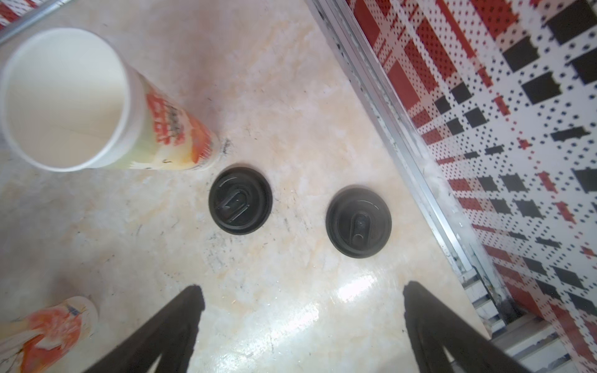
Input: A time-of-flight sensor at the camera times light round trips. Which gives the longer round trip: the black lid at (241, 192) or the unlidded cup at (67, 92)?
1) the black lid
2) the unlidded cup
Output: 1) the black lid
Input: Suppose the black lid and the unlidded cup were shifted, keeping their distances from the camera, so it looked straight through both. Which would be in front, the black lid or the unlidded cup?
1) the unlidded cup
2) the black lid
Output: 1) the unlidded cup
Input: Which of the image's two halves, left or right, should you print if you want the unlidded cup out of the print?
1) left
2) right
Output: 2) right
Input: Drag the unlidded cup horizontally toward the nearest side edge of the frame. Which of its sides is at the back, right or left?
1) left
2) right
Output: 2) right
